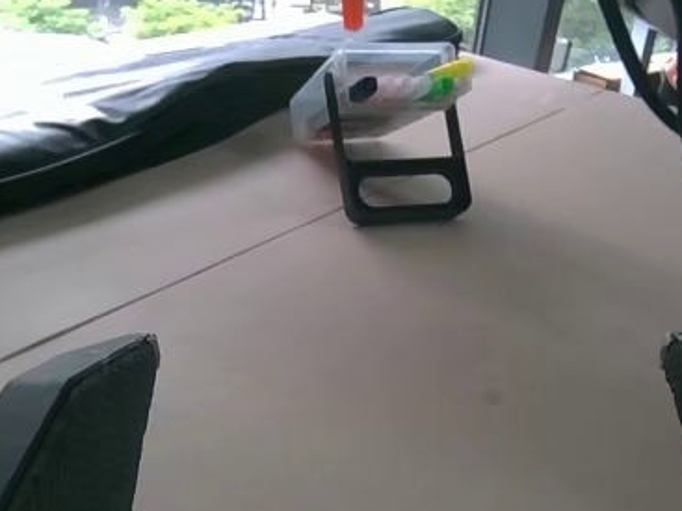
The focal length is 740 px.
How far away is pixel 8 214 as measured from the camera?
40.6 centimetres

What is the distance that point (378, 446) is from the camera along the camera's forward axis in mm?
263

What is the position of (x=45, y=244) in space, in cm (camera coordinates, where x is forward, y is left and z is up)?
(38.1, 15.3, 0.6)

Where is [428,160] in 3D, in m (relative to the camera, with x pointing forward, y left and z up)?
(0.432, -0.050, 0.054)

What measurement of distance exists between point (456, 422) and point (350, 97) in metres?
0.21

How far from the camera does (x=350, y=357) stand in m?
0.31

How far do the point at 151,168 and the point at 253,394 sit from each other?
0.24 m

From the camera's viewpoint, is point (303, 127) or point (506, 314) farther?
point (303, 127)

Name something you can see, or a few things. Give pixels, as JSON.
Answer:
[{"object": "pen holder", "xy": [398, 129]}]

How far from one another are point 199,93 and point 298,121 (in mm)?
69

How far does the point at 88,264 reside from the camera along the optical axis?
1.203 feet

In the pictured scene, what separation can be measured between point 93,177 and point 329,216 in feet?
0.46

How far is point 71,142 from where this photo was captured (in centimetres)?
42.4

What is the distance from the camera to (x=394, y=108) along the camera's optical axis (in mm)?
425

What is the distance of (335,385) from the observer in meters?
0.29

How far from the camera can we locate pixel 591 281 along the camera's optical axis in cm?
38.9

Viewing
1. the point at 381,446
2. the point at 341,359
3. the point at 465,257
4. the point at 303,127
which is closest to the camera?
the point at 381,446

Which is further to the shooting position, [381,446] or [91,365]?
[381,446]
